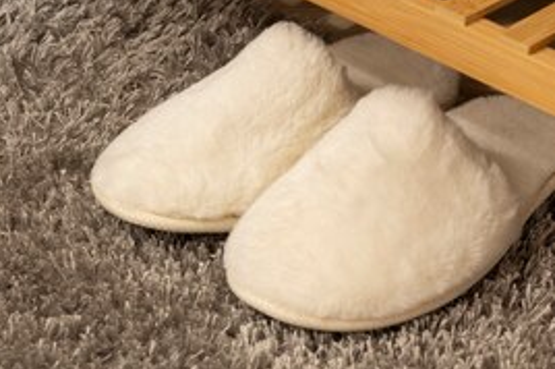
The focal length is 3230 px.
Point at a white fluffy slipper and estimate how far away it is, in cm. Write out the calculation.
Position in the image: (245, 125)
Edges: (100, 204), (398, 46)
Apparent size = sqrt((398 - 100)**2 + (204 - 46)**2) = 337 px
Real size ~ 19.7 cm
Distance from the camera = focal length * real size / apparent size = 3230 * 19.7 / 337 = 188.8 cm
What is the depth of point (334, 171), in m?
1.827
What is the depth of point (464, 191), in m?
1.830
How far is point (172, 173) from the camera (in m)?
1.862
